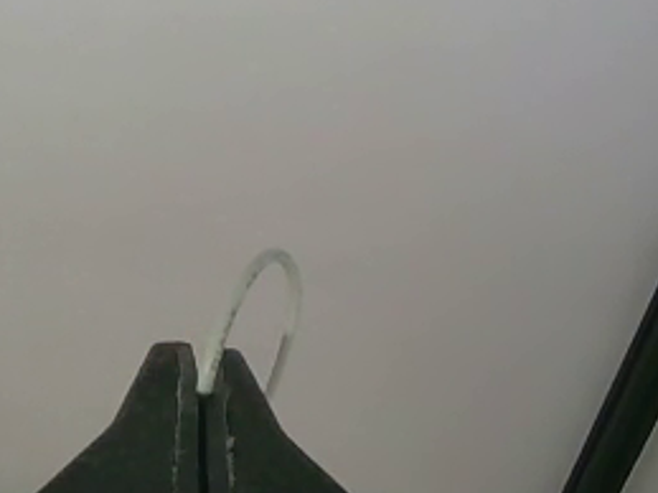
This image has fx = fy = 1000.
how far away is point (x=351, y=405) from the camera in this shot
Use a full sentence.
The estimated depth of point (x=351, y=405) from the camera is 77.1 cm.
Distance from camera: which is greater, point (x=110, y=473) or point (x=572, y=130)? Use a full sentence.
Seen from the camera, of point (x=110, y=473) and point (x=572, y=130) the further one is point (x=572, y=130).
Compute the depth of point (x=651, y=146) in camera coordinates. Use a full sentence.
Point (x=651, y=146) is at a depth of 66.5 cm.
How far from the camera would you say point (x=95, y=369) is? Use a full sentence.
The distance between the lens and point (x=95, y=369) is 73.6 cm.
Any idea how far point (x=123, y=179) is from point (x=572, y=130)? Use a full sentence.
The 3D distance between point (x=123, y=179) and point (x=572, y=130) comes to 29.3 cm.
